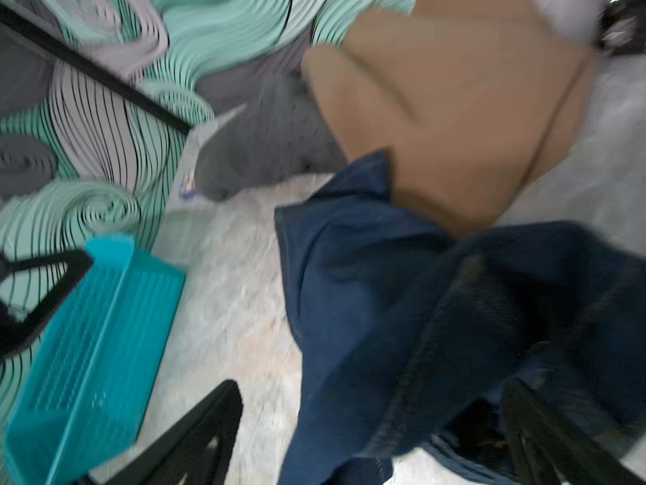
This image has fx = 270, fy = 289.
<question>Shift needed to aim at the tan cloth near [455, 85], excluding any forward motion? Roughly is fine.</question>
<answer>Right by 10 cm, up by 10 cm.</answer>
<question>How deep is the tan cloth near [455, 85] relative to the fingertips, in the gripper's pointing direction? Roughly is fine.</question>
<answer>28 cm.</answer>
